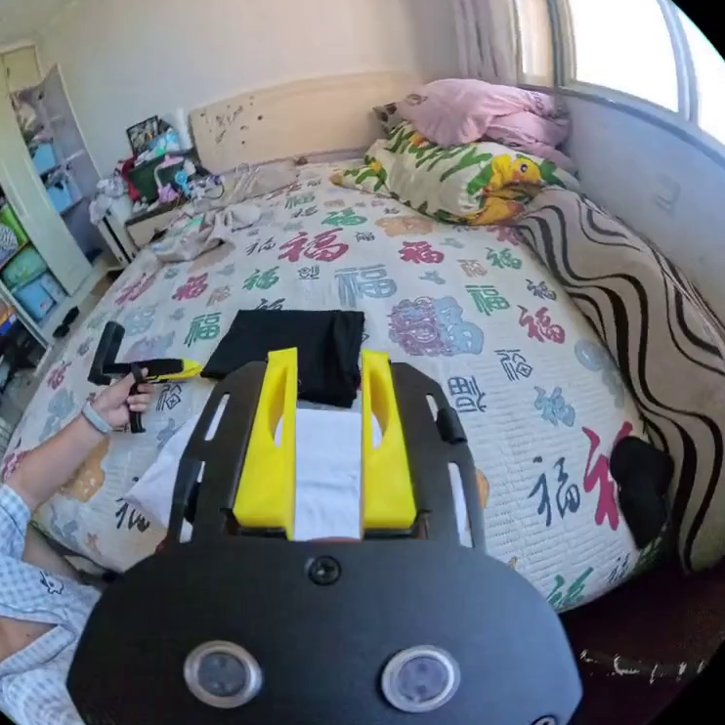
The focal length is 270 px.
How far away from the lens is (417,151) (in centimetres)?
93.6

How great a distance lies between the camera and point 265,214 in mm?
1016

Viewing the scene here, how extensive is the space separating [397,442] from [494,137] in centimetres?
113.2

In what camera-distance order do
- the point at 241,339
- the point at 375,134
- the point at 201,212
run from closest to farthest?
the point at 241,339 → the point at 201,212 → the point at 375,134

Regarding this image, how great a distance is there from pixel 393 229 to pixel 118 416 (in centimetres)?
87.7

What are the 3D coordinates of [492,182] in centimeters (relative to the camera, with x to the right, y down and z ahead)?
(41.8, -54.7, 70.0)

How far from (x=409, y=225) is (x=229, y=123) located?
1.68 metres

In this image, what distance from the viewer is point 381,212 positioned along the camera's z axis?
3.008 feet

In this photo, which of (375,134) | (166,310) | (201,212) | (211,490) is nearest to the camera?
(211,490)

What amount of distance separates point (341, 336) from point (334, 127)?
182.2 centimetres

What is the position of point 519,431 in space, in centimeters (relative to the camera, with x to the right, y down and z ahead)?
(25.4, 10.9, 40.0)

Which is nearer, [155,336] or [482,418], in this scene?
[482,418]

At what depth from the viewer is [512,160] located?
0.67m

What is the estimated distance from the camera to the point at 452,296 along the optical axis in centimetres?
60.1

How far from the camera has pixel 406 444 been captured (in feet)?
0.26

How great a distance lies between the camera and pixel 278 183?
1.24 meters

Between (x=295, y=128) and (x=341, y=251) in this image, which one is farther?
(x=295, y=128)

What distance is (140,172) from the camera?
4.031 ft

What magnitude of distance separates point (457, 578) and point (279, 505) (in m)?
0.04

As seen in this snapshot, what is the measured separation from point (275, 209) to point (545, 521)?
4.294 ft

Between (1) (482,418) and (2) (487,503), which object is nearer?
(2) (487,503)

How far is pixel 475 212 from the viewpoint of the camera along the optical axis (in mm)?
768

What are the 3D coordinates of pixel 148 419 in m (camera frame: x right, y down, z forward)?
(-0.420, 0.115, 0.431)
